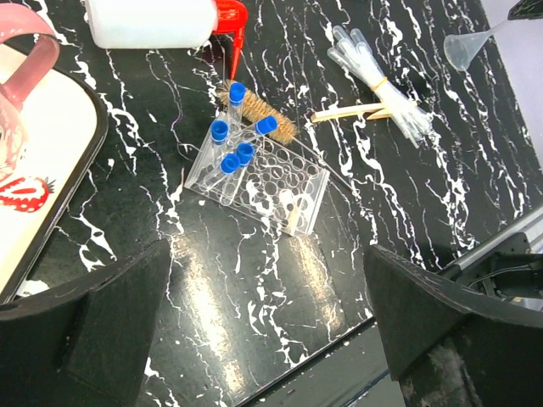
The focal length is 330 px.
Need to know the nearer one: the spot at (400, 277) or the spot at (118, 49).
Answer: spot at (400, 277)
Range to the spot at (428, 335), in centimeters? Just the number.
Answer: 8.9
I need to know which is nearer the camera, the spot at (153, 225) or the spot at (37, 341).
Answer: spot at (37, 341)
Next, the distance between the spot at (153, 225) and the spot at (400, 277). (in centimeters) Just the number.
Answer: 25.1
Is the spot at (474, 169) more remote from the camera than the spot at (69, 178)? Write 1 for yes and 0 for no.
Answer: 1
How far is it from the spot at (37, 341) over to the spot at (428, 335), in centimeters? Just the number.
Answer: 9.2
